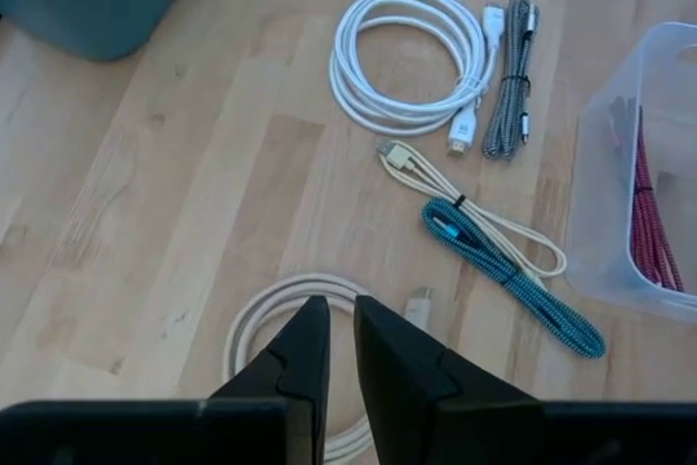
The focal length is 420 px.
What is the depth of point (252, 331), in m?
0.316
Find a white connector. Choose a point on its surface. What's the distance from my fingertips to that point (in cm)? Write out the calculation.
Where the fingertips would meet: at (337, 310), depth ≈ 11.0 cm
White connector: at (464, 124), depth ≈ 35.6 cm
Forward = object depth − fingertip depth = 35.6 − 11.0 = 24.6 cm
Right of the fingertips ≈ 13.1 cm
Down from the fingertips ≈ -11.5 cm
Total distance = √(forward² + right² + down²) = √(24.6² + 13.1² + (-11.5)²) = 30.1 cm
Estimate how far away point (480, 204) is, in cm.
34.6
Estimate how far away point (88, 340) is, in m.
0.328
